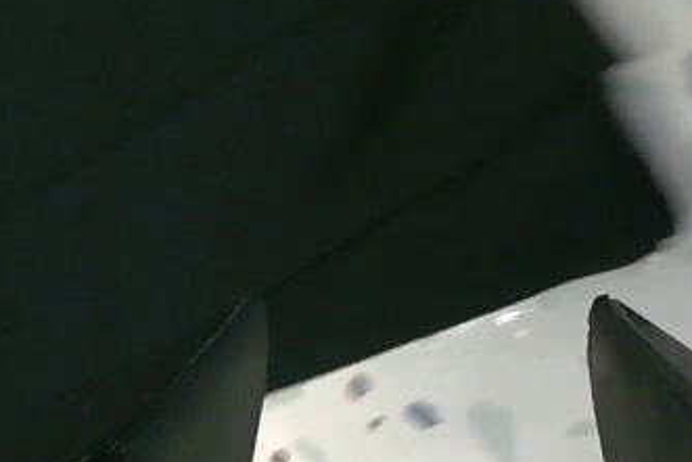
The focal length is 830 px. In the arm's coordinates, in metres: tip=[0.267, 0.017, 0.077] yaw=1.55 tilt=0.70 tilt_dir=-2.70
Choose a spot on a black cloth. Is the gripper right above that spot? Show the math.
Black cloth: at (145, 7)
Spot straight below the gripper: (521, 224)
Error right in the image: about -0.108 m
Error up in the image: about 0.053 m
Image right, in the arm's axes = (cos(yaw), sin(yaw)) = (cos(1.55), sin(1.55)) = (0.021, 1.000)
Image up, in the arm's axes = (-sin(yaw), cos(yaw)) = (-1.000, 0.021)
Move = error right * image right + error up * image up = -0.108 * (0.021, 1.000) + 0.053 * (-1.000, 0.021) = (-0.055, -0.107) m
Goal = tip + move = (0.267, 0.017) + (-0.055, -0.107) = (0.212, -0.090) m
Length of the move = sqrt((-0.055)^2 + (-0.107)^2) = 0.120 m
Lined up (within 0.02 m)? 0.120 >= 0.02, so no
